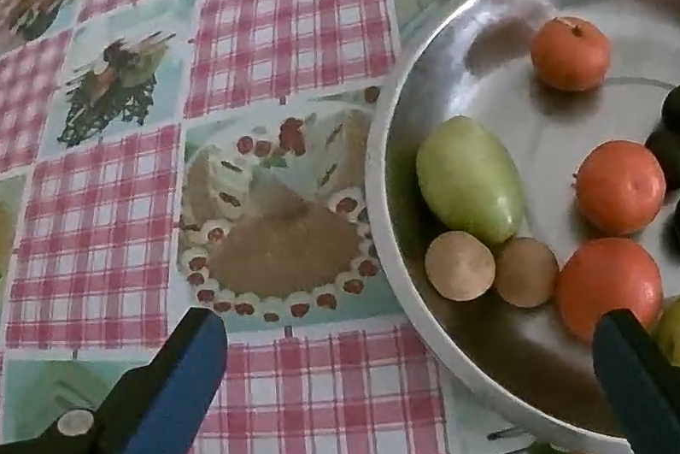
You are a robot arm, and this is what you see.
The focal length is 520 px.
Operator: Would a 6 cm slot accommodate the green mango seen at [467, 174] widthwise?
[1] Yes
[2] No
Robot: 1
Operator: i need the depth for the green mango seen at [467, 174]
[1] 19.2 cm
[2] 54.3 cm
[3] 11.4 cm
[4] 32.3 cm
Robot: 1
